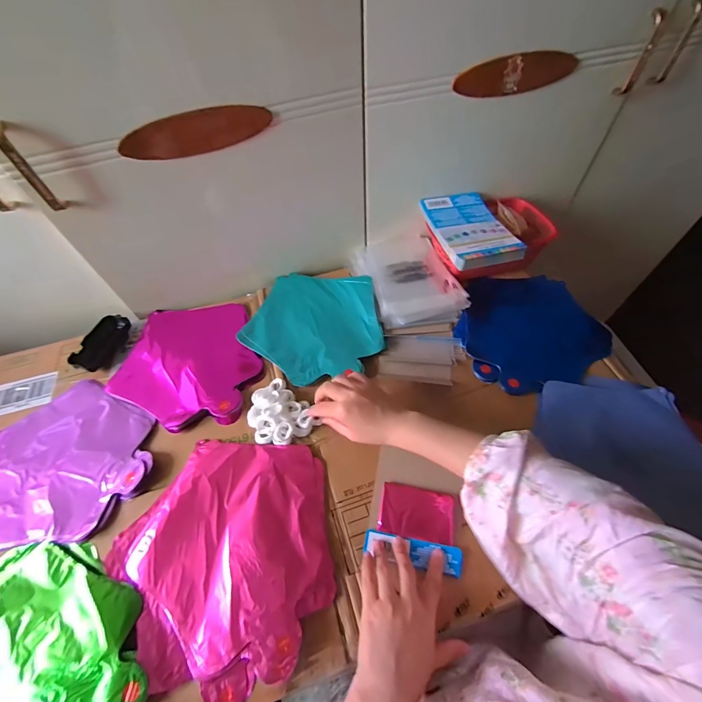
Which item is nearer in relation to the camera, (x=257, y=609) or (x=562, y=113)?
(x=257, y=609)

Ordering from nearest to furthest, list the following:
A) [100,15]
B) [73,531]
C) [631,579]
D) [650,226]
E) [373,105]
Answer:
[631,579], [73,531], [100,15], [373,105], [650,226]

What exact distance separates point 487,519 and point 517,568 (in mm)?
63

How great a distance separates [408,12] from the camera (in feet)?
2.374

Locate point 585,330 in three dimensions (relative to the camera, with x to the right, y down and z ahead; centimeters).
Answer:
(40.0, -3.4, 59.2)

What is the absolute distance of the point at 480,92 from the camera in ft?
1.710

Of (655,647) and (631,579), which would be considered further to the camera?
(631,579)

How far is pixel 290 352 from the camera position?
1.899 feet

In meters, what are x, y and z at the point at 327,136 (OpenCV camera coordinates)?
(-0.043, -0.397, 0.643)

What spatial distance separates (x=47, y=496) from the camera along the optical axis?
1.547 feet

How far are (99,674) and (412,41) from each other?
1.157 metres

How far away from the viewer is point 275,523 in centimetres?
43.3

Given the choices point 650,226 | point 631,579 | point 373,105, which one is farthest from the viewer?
point 650,226

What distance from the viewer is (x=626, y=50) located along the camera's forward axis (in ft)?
1.791

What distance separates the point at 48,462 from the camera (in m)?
0.500

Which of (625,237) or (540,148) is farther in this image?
(625,237)

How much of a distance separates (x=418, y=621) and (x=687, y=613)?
22.2 cm

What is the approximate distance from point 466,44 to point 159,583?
107.1cm

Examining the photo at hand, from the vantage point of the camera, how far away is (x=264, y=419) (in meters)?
0.499

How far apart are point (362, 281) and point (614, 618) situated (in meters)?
0.538

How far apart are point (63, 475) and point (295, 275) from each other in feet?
1.588

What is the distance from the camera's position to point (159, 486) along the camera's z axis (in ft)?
1.547

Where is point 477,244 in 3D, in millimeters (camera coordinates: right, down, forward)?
(211, -177, 577)
